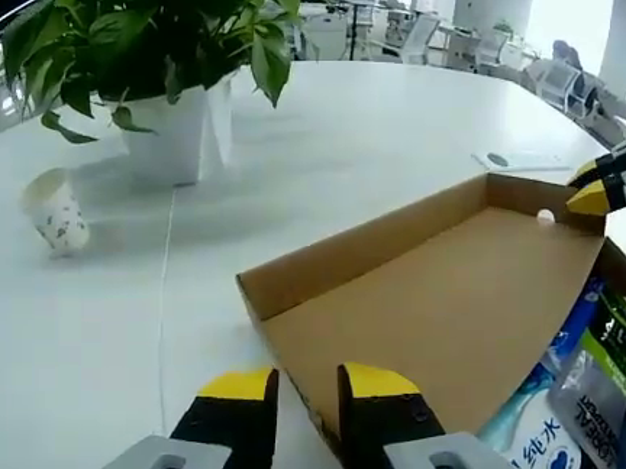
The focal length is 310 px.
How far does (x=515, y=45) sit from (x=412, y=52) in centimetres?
235.6

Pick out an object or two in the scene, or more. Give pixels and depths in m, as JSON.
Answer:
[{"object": "lid", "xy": [438, 313], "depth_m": 0.184}]

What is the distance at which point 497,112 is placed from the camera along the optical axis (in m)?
0.63

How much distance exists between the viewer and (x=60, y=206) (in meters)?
0.23

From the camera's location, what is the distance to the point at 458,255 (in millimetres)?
239

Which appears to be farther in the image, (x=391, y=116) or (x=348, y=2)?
(x=348, y=2)

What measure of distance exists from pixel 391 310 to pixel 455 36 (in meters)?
4.47

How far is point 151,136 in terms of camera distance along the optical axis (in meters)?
0.29

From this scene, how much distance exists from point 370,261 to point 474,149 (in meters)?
0.36

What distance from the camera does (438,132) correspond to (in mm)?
493

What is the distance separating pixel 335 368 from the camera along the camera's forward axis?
16.1 cm

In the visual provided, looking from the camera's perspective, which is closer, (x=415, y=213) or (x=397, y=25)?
(x=415, y=213)

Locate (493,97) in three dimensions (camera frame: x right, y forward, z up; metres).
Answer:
(0.531, 0.721, 0.398)

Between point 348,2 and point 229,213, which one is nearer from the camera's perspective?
point 229,213

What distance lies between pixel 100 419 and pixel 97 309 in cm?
10.6

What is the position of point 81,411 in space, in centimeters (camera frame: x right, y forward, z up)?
(-17.9, 15.9, -14.0)

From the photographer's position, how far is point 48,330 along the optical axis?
0.660ft

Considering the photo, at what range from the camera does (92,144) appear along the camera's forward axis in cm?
45.3
